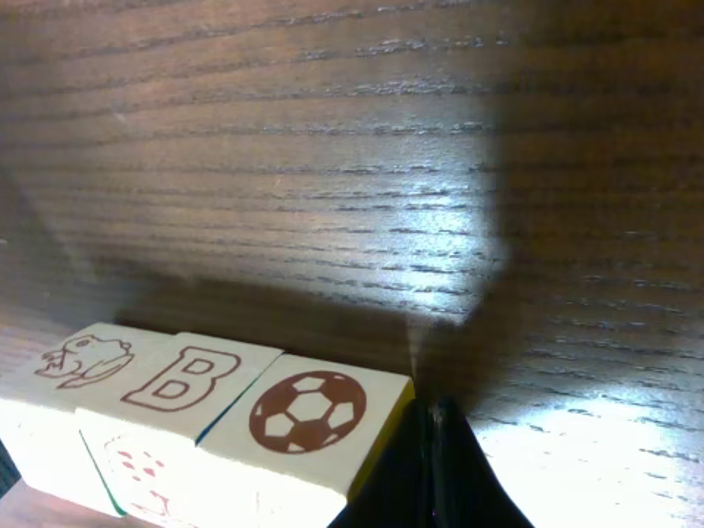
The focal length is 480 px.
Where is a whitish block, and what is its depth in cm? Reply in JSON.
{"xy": [33, 396], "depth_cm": 9.8}
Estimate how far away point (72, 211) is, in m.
0.112
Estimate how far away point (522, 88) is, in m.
0.064
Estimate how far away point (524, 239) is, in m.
0.074
